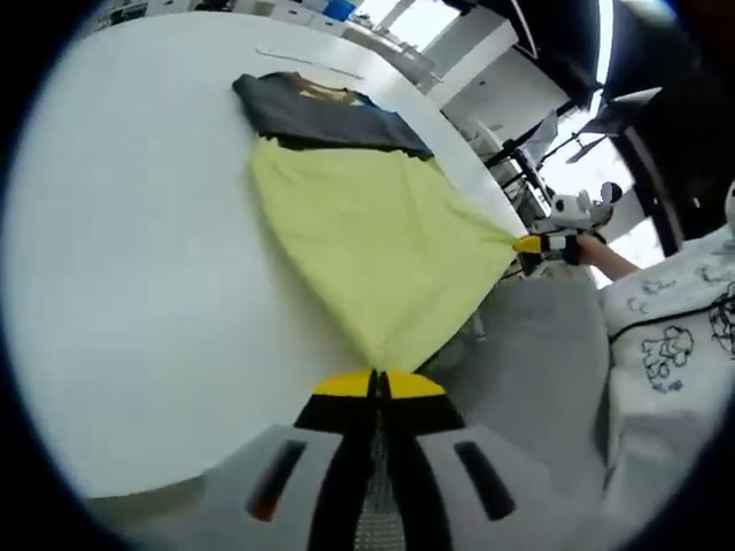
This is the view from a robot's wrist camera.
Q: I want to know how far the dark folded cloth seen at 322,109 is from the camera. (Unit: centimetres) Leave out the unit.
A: 28.6
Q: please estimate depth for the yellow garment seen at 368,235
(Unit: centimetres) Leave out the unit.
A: 21.9
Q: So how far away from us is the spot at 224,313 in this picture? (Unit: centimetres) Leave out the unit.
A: 13.0
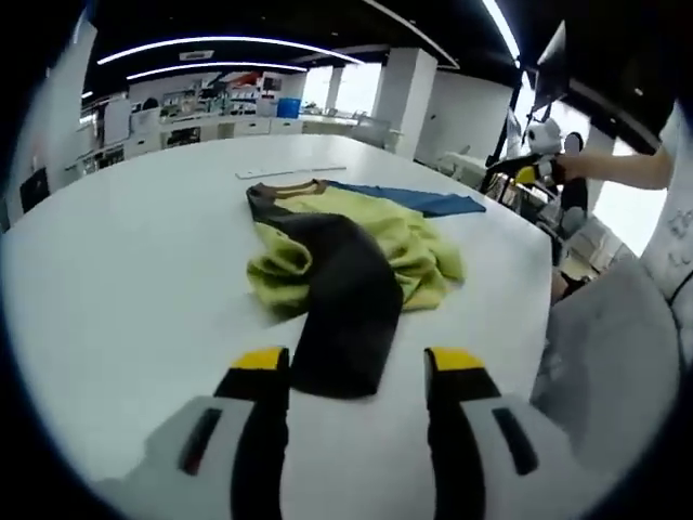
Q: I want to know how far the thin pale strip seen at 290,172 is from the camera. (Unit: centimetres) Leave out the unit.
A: 49.6
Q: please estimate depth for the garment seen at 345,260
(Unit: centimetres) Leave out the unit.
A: 18.2
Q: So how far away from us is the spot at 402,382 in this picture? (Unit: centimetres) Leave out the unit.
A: 15.5
